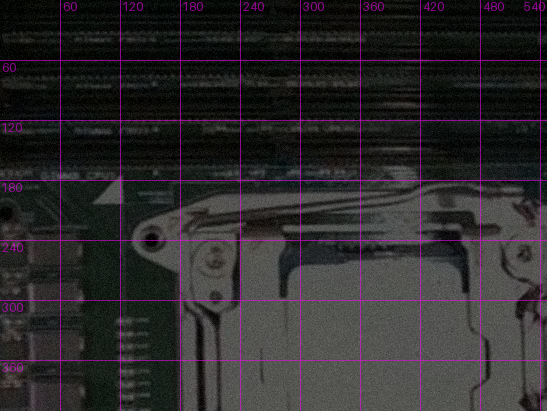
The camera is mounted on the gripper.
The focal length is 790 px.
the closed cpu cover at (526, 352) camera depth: 7.1 inches
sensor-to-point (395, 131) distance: 7.3 inches
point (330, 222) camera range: 7.0 inches
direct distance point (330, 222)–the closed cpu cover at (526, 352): 2.0 inches
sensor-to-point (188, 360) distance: 6.5 inches
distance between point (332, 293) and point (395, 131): 1.6 inches
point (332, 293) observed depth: 6.7 inches
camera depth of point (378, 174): 7.2 inches
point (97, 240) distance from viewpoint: 6.6 inches
